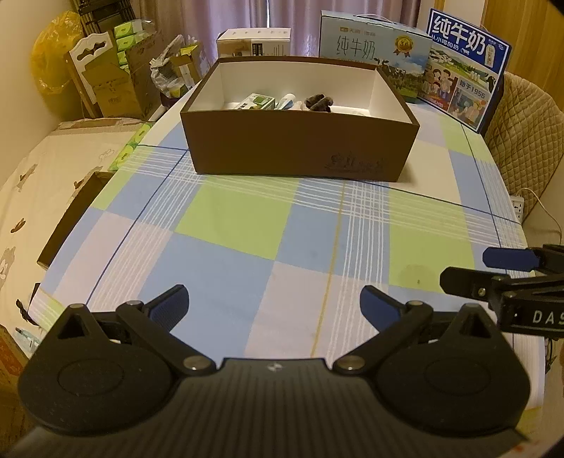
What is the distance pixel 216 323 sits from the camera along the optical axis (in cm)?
27.5

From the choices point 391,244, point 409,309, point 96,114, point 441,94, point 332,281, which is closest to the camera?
point 409,309

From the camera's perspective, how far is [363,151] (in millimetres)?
363

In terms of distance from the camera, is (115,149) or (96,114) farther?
(96,114)

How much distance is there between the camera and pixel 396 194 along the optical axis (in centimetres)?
39.5

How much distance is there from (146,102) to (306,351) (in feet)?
4.252

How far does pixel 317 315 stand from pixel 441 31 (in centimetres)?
71.0

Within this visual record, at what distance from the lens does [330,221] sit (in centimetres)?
36.3

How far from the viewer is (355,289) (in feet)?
0.983

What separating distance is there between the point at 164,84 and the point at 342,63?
3.014 ft

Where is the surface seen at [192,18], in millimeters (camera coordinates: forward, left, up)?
(1257, 532, 1334)

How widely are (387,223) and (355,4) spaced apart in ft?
4.627

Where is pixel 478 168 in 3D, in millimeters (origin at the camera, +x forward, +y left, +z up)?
(442, -452, 123)

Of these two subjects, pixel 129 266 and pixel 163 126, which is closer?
pixel 129 266

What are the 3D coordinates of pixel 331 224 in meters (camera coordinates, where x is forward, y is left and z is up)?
(0.361, -0.080, -0.001)

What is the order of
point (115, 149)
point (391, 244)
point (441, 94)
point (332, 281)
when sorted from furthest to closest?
point (115, 149) → point (441, 94) → point (391, 244) → point (332, 281)

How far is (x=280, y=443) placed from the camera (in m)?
0.036

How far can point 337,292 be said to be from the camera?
11.75 inches

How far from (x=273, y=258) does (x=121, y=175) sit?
0.334 m

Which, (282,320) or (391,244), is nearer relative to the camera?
(282,320)

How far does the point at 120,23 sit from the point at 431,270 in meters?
2.181

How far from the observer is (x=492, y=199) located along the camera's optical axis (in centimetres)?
38.9

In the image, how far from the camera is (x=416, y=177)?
41.8cm
